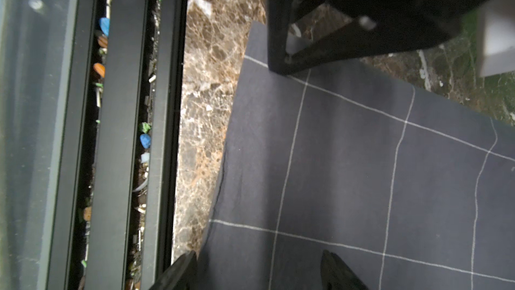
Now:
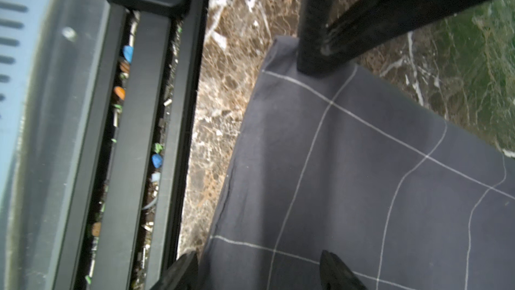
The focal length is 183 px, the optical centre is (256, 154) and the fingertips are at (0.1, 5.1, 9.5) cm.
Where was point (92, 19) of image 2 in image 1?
out of view
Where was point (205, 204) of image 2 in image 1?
[199, 183]
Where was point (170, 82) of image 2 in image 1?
[153, 56]
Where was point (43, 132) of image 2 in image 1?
[20, 115]
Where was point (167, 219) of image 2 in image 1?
[160, 199]
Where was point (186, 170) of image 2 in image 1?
[176, 149]
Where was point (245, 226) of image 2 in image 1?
[243, 208]
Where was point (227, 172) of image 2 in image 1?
[220, 150]
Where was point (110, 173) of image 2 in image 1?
[97, 155]
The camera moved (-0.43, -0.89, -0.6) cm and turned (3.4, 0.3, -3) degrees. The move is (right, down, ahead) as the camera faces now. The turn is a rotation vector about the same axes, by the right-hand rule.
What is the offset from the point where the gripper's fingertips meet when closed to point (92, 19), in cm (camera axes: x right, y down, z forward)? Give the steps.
In image 1: out of view, so can't triangulate
Estimated depth ≈ 11.8 cm
Right of the camera ≈ -10.6 cm
Down from the camera ≈ -8.1 cm
From the fingertips = (right, down, depth) − fingertips = (-10.6, -8.1, 11.8) − (0.1, 5.1, 9.5) = (-10.7, -13.2, 2.3) cm
Between the fingers? no
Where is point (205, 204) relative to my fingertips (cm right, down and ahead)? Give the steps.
In image 1: (199, 183)
Lens distortion: small, but non-square pixels can throw off triangulation
Estimated depth ≈ 12.4 cm
Right of the camera ≈ -3.4 cm
Down from the camera ≈ 3.2 cm
From the fingertips = (right, down, depth) − fingertips = (-3.4, 3.2, 12.4) − (0.1, 5.1, 9.5) = (-3.5, -1.9, 2.9) cm
Between the fingers? no
